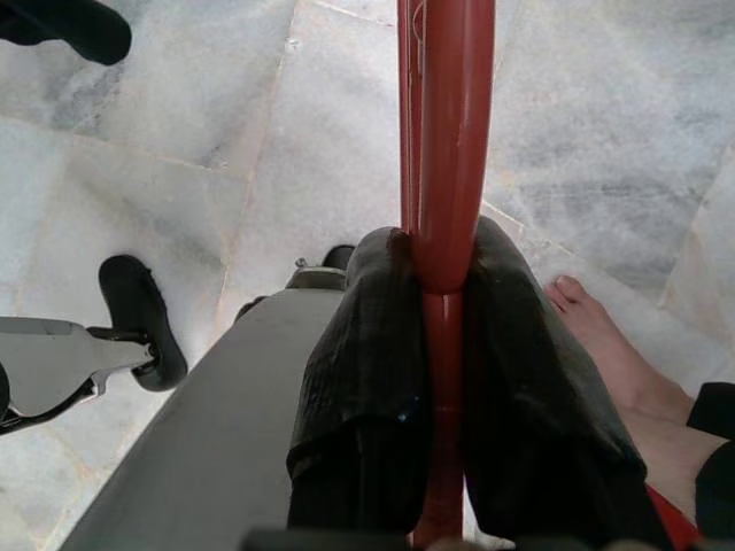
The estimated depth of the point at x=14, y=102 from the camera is 24.4 in.
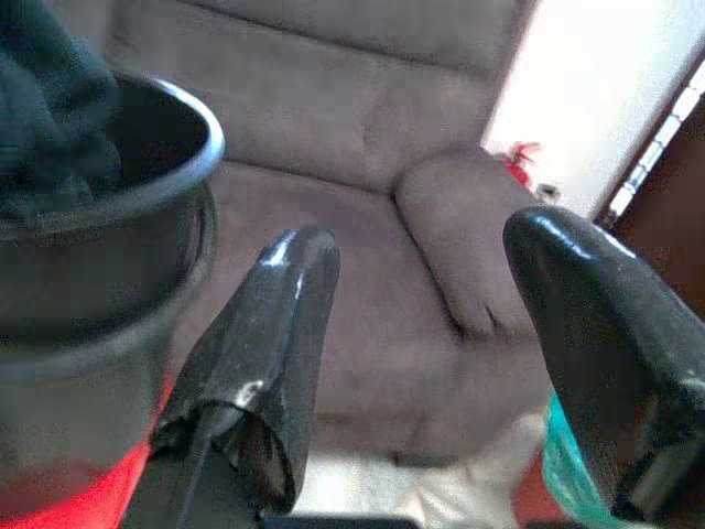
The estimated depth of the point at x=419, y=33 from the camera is 36.2 in.
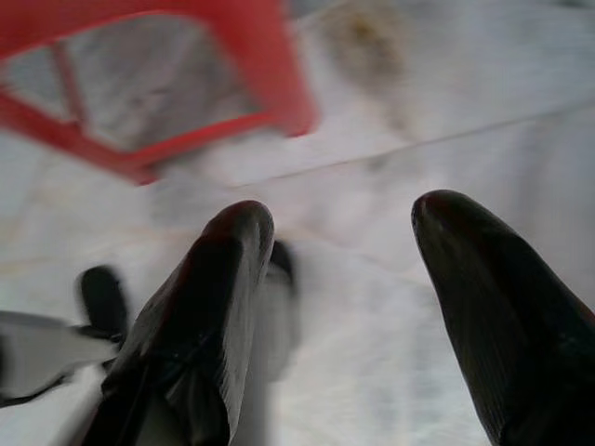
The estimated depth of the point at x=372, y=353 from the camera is 25.7 in.
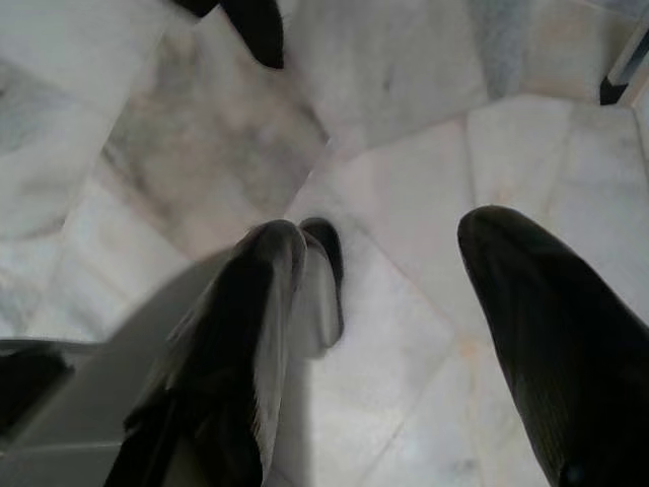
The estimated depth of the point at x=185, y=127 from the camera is 25.1 in.
